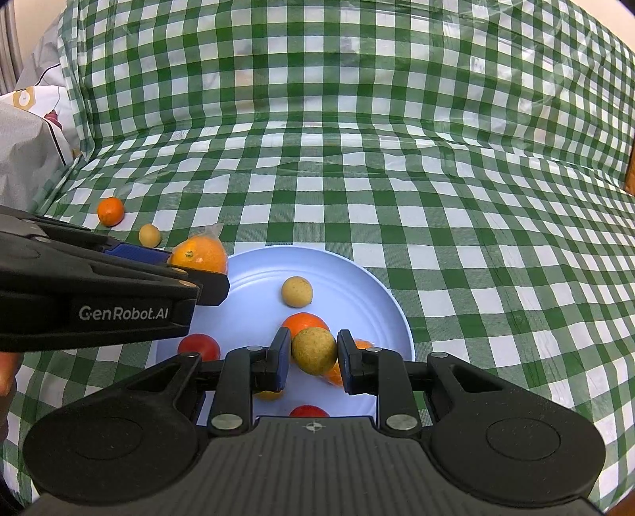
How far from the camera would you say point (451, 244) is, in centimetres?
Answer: Looks like 32.1cm.
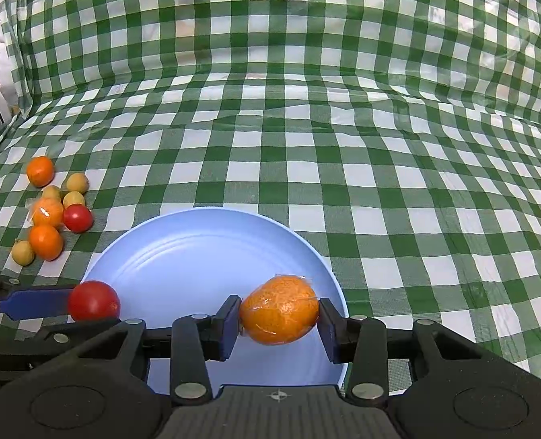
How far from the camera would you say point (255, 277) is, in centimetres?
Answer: Looks like 23.3cm.
